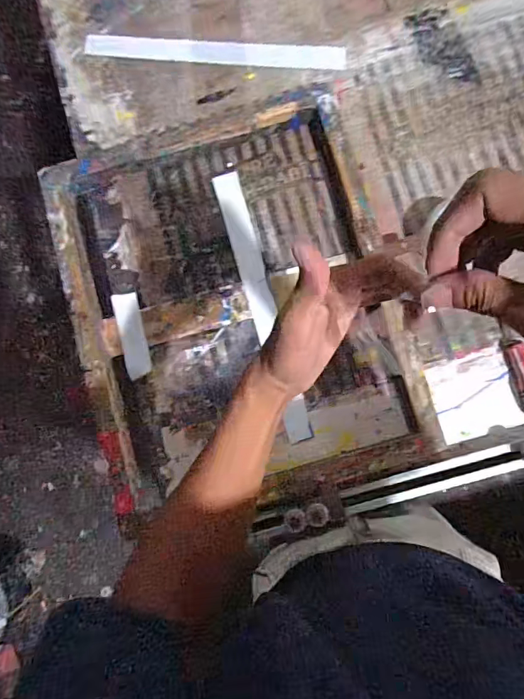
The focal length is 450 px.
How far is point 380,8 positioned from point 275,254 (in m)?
0.43

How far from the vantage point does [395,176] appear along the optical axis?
69.8 cm

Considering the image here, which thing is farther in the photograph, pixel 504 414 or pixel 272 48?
pixel 272 48

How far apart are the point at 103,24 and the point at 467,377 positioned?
31.72 inches

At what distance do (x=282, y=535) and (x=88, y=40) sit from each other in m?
0.82

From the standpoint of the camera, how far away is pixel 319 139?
712 mm

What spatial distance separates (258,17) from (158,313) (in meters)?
0.51

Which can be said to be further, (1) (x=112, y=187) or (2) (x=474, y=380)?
(1) (x=112, y=187)

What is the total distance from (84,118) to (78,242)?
8.53 inches

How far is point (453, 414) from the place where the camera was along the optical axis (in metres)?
0.65

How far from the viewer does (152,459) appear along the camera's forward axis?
0.66m

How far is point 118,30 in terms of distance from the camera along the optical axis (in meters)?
0.76

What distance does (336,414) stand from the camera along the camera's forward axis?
66.4cm

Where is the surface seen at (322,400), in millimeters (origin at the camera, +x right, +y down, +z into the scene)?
(88, 76, 665)

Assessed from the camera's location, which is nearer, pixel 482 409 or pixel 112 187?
pixel 482 409

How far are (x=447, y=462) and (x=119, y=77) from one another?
77.3 centimetres

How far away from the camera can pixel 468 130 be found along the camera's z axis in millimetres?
690

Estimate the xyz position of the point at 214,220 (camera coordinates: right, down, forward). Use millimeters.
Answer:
(-73, -200, 712)

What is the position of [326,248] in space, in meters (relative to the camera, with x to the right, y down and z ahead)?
(0.097, -0.153, 0.694)

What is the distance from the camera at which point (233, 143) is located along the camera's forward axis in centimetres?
71.9

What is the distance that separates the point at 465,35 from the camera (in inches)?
28.11
